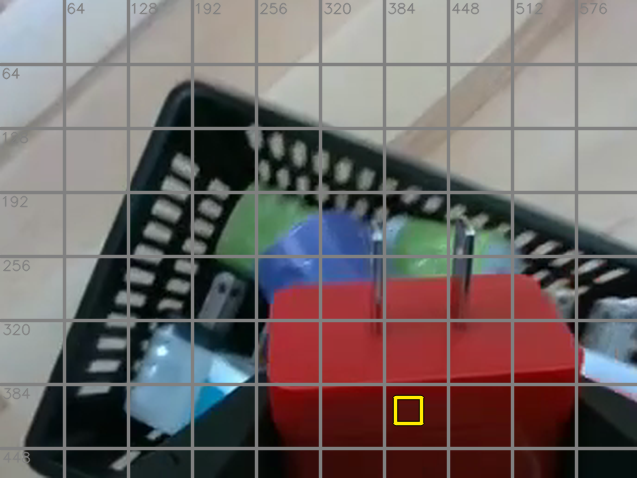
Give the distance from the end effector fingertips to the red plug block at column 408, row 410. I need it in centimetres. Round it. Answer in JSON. {"value_cm": 3}
